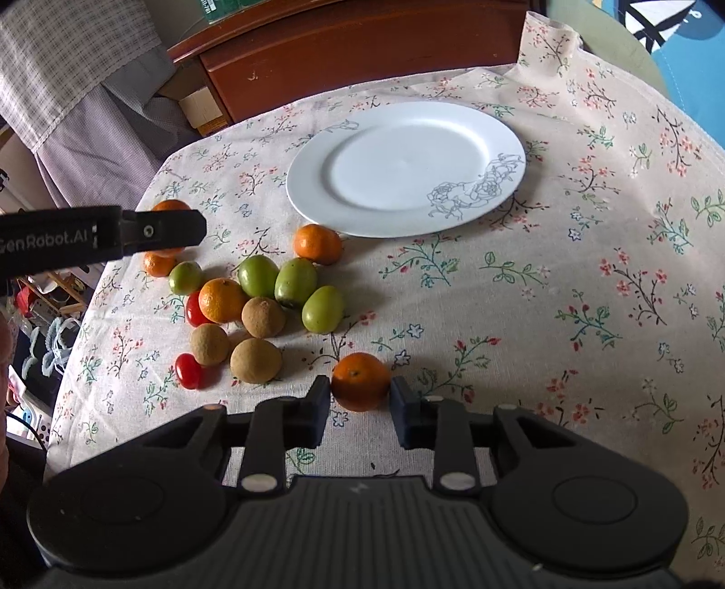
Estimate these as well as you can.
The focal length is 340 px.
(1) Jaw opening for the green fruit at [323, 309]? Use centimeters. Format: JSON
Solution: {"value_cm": 2.3}
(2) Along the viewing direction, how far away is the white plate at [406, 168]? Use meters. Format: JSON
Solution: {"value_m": 0.265}
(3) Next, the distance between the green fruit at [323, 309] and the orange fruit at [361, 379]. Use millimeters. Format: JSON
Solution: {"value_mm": 66}
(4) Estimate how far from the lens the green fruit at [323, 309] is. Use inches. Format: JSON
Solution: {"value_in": 7.7}
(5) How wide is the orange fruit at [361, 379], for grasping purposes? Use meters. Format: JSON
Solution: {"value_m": 0.025}
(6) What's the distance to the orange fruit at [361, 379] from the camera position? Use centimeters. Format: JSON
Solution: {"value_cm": 13.9}
